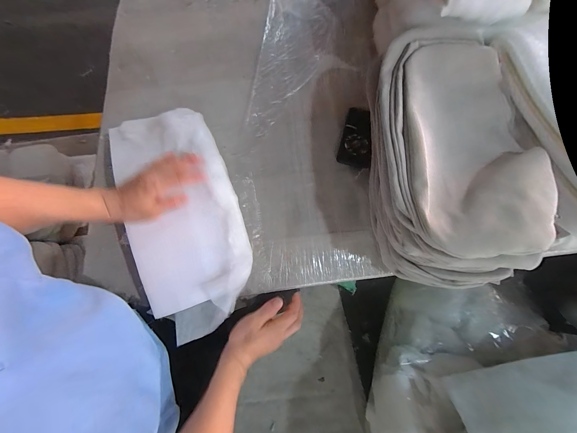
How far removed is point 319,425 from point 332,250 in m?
0.986

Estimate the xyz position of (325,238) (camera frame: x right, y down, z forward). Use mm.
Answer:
(83, 49, 562)

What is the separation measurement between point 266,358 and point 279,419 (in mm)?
245

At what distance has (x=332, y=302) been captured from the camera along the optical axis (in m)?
1.218

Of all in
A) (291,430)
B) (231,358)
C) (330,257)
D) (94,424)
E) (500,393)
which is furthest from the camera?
(291,430)

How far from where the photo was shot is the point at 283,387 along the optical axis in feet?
3.680

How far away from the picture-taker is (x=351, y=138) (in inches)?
24.66

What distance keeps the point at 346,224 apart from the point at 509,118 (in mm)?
397

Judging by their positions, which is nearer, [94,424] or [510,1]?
[94,424]

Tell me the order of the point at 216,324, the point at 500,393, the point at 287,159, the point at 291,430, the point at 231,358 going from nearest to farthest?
the point at 231,358, the point at 216,324, the point at 287,159, the point at 500,393, the point at 291,430

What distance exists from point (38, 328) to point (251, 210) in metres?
0.393

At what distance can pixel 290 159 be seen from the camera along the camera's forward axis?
62.0 cm

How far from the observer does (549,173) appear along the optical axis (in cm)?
42.5

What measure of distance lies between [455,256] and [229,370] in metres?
0.405

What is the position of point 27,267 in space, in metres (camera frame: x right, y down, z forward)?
(-0.260, 0.051, 0.250)

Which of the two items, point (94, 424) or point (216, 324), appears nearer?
point (94, 424)

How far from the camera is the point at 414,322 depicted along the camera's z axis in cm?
92.1

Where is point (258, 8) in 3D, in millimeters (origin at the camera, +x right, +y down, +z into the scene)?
(-95, -646, 782)

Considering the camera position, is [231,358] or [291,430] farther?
[291,430]

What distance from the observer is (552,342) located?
0.836 m

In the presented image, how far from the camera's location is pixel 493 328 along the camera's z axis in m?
0.787

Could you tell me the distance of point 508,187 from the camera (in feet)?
1.388

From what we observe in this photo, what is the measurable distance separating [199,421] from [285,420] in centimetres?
94.5
